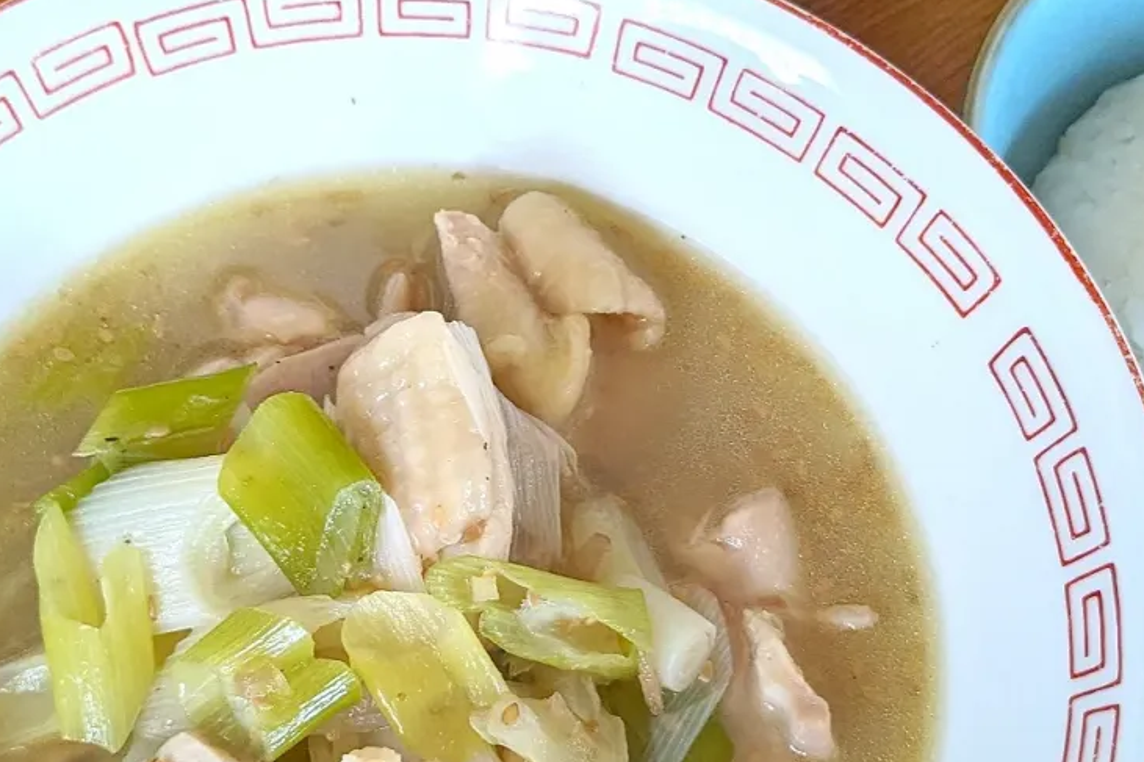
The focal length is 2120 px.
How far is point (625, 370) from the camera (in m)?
0.366
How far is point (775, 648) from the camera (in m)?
0.335
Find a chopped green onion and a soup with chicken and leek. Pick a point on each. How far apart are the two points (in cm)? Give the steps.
Chopped green onion: pixel (94, 632), depth ≈ 31.2 cm
Soup with chicken and leek: pixel (393, 687), depth ≈ 30.3 cm
Offset in the image plane ≈ 4.5 cm
Depth offset = 31.2 - 30.3 = 0.9 cm
Straight-line distance = √(offset in the image plane² + depth offset²) = √(4.5² + 0.9²) = 4.6 cm
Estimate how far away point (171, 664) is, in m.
0.312
